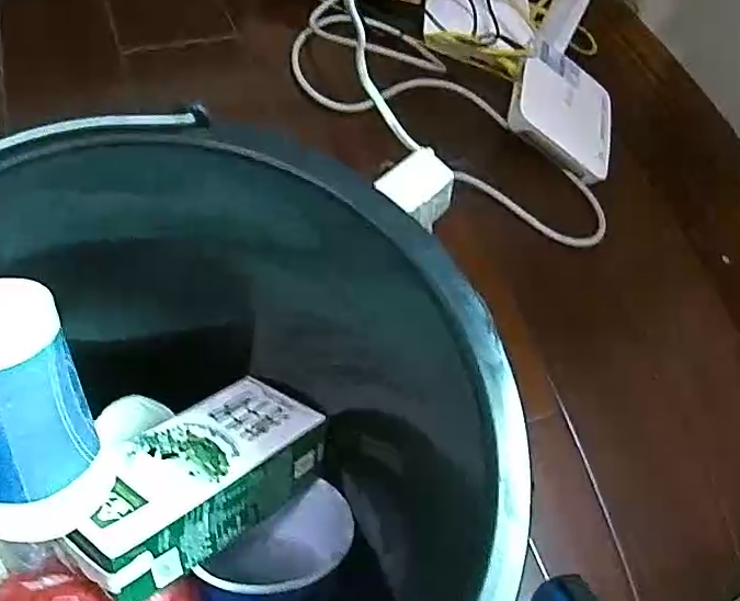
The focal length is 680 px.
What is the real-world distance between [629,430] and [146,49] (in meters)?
0.55

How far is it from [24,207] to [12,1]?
0.55 meters

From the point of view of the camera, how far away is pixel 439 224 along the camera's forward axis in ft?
1.83

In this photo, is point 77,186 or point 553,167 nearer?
point 77,186

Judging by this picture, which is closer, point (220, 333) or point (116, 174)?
point (116, 174)

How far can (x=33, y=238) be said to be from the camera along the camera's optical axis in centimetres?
23.9

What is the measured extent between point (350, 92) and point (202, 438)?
0.42 meters

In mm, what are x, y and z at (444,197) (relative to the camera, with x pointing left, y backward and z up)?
(-57, -499, 77)

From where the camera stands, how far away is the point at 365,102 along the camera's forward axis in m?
0.61

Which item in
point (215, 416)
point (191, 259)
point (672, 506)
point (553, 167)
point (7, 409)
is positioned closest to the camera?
point (7, 409)

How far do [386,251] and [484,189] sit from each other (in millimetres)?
382

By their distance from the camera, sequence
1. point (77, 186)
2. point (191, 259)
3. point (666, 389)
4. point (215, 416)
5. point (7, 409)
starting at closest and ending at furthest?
1. point (7, 409)
2. point (77, 186)
3. point (191, 259)
4. point (215, 416)
5. point (666, 389)

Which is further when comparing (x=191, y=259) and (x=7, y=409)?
(x=191, y=259)

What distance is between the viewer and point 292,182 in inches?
9.14

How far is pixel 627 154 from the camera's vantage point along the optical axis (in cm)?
68.0

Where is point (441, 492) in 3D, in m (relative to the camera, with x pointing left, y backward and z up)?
(-0.026, -0.231, -0.067)

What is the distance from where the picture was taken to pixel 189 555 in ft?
0.86

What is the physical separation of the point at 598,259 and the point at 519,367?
151 mm

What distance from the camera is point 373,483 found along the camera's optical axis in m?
0.29

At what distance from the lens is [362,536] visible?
0.30 meters

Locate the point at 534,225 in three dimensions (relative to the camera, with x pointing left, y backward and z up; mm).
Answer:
(-146, -582, 68)

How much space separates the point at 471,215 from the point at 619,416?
20.6 centimetres

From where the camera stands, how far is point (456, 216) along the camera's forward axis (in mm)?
566
